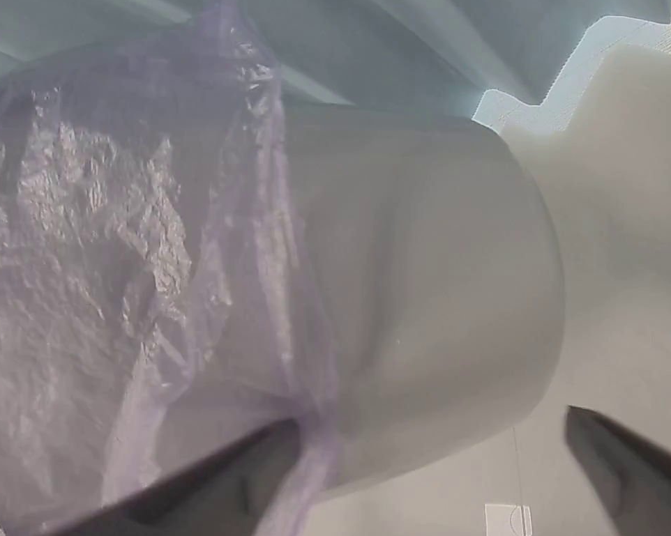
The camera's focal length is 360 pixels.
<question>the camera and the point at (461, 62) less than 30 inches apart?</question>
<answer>Yes.</answer>
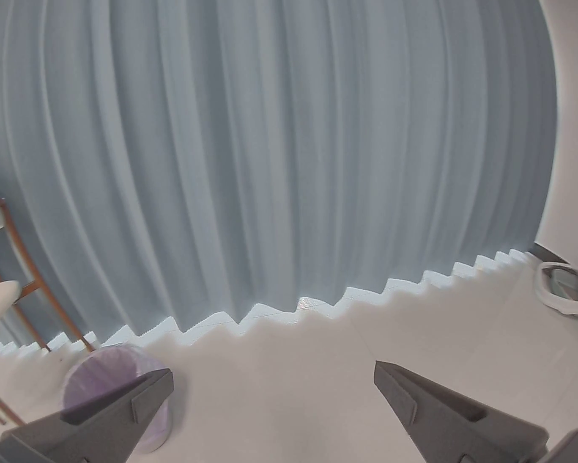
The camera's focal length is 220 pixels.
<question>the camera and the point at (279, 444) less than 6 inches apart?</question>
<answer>No.</answer>
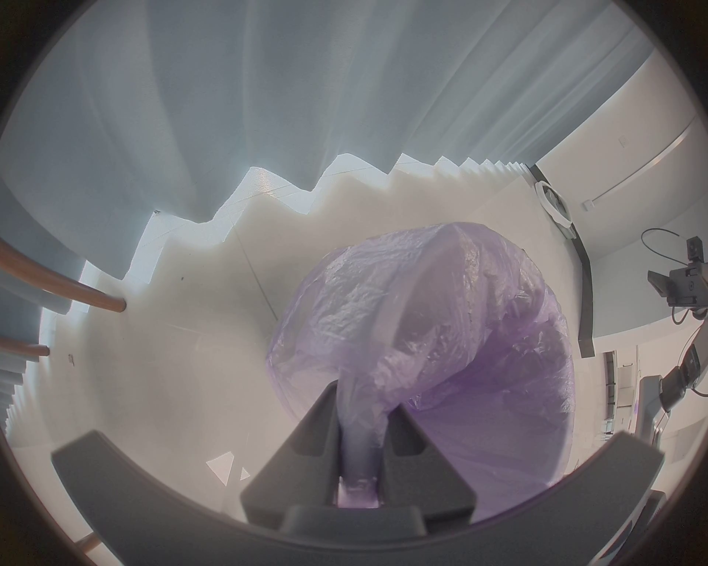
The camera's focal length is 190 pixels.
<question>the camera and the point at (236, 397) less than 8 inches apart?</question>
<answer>No.</answer>
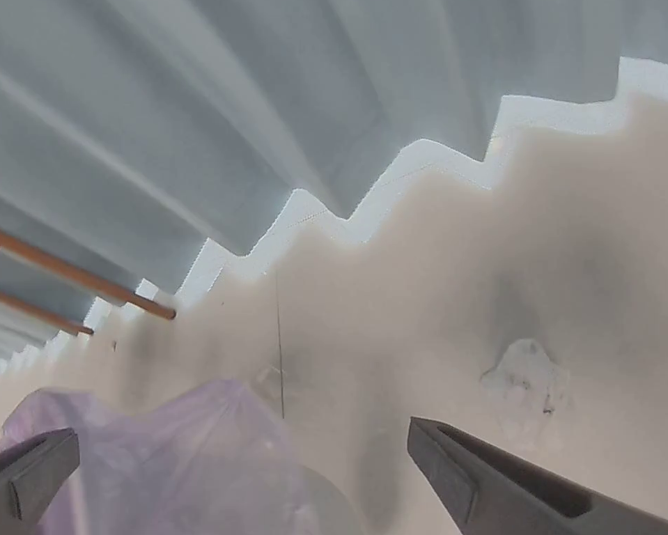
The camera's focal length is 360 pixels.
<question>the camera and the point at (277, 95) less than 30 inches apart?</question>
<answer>Yes.</answer>
